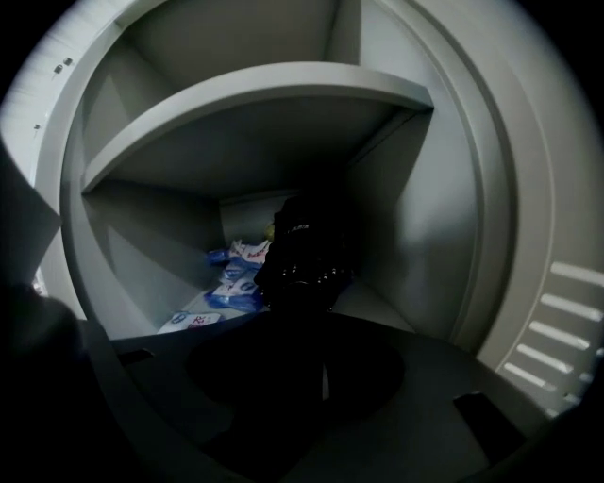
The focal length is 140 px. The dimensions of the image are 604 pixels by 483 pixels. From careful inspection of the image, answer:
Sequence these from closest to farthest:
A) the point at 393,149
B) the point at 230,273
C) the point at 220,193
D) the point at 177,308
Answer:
1. the point at 393,149
2. the point at 177,308
3. the point at 230,273
4. the point at 220,193

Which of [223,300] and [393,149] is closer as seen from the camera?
[393,149]

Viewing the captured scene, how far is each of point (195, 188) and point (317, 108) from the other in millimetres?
262

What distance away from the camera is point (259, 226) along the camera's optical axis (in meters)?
0.393

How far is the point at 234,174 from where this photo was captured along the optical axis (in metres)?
0.210

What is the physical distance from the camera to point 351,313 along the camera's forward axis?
0.164 metres

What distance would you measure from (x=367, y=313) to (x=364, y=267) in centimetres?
8.3

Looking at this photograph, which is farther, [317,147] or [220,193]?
[220,193]

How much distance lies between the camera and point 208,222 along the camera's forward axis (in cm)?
31.5

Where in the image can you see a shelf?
[255,95]

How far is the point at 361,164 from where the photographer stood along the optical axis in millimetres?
182

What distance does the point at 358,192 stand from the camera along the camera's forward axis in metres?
0.218

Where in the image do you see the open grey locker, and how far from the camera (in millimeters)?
(397, 217), 133 millimeters

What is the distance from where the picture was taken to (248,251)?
0.227 m

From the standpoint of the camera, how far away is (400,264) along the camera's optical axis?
0.136 meters

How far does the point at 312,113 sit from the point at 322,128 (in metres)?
0.027

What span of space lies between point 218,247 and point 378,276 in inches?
14.63

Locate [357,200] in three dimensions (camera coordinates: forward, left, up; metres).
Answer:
(0.226, -0.095, 0.068)

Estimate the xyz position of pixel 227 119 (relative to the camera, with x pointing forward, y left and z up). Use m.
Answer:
(0.083, 0.056, 0.093)

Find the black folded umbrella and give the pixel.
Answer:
[305, 257]
